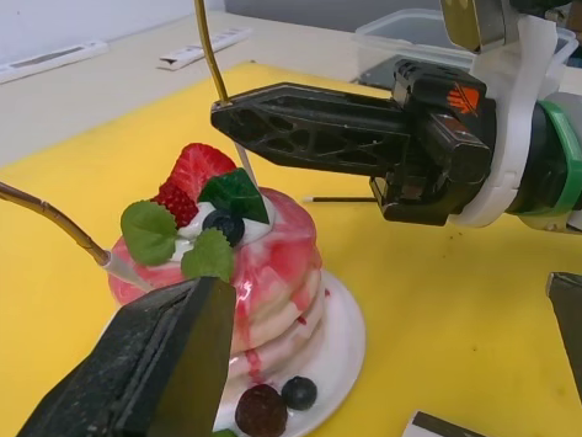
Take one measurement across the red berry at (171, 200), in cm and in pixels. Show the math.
Physical size: about 1.7 cm
Edges: (159, 188), (191, 220)
Apparent size = sqrt((191 - 159)^2 + (220 - 188)^2) = 45 px
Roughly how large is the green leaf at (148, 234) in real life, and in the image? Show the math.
Physical size: about 2.3 cm
Edges: (148, 201), (148, 265)
Apparent size = 265 - 201 = 64 px
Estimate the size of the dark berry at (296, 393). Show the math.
Physical size: about 1.4 cm
Edges: (282, 393), (316, 393)
Apparent size = 316 - 282 = 34 px
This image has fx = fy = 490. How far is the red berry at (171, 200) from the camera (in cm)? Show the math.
Depth = focal length * physical size / apparent size = 490 * 1.7 / 45 = 18.5 cm
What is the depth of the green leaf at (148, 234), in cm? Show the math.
Depth = focal length * physical size / apparent size = 490 * 2.3 / 64 = 17.6 cm
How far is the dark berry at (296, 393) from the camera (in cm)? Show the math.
Depth = focal length * physical size / apparent size = 490 * 1.4 / 34 = 20.2 cm
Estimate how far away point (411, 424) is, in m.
0.20
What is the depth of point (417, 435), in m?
0.20
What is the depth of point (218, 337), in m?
0.09
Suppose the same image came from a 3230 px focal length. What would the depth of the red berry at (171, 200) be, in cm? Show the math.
Depth = focal length * physical size / apparent size = 3230 * 1.7 / 45 = 122.0 cm
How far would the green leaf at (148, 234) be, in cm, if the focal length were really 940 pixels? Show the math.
Depth = focal length * physical size / apparent size = 940 * 2.3 / 64 = 33.8 cm
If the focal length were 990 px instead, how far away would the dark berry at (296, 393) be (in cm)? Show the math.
Depth = focal length * physical size / apparent size = 990 * 1.4 / 34 = 40.8 cm
